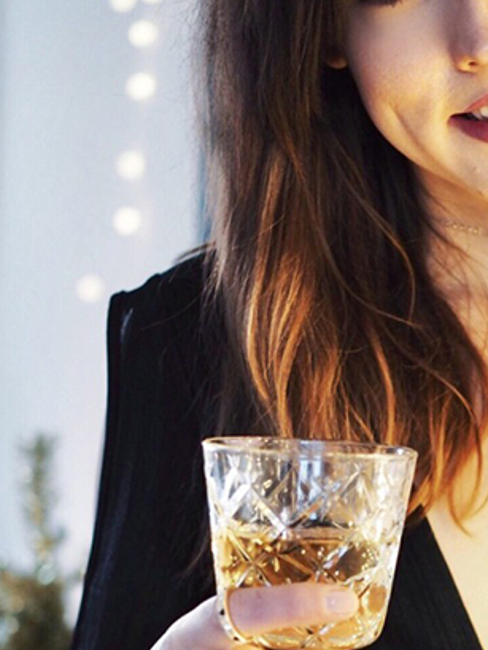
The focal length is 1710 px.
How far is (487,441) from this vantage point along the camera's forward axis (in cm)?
123

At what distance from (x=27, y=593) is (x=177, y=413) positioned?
1.05 metres

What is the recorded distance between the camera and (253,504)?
2.82ft

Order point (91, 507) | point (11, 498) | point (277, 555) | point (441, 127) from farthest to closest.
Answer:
1. point (11, 498)
2. point (91, 507)
3. point (441, 127)
4. point (277, 555)

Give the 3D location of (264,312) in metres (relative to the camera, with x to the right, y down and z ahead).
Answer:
(0.02, -0.01, 1.25)

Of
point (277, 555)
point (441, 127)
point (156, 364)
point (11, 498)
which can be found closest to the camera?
point (277, 555)

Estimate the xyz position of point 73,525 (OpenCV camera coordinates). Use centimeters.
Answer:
(-31, 37, 319)

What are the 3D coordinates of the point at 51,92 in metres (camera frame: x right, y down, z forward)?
(-0.39, -0.48, 3.57)

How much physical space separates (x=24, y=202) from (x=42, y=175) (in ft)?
0.63

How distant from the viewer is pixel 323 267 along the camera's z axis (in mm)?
1269

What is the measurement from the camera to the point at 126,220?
2959 millimetres

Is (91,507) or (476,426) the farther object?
(91,507)

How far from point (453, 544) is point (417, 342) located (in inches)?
6.0

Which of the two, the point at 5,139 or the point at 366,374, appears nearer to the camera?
the point at 366,374

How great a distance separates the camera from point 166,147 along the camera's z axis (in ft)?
9.04

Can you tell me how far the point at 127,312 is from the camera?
1.36 meters

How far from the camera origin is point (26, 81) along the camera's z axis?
3818 mm

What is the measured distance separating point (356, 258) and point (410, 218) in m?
0.05

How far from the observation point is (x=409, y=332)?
126 cm

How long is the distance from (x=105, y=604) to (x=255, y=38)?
0.42 metres

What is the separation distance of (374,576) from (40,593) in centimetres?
147

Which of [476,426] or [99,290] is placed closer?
[476,426]

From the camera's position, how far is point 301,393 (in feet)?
4.05
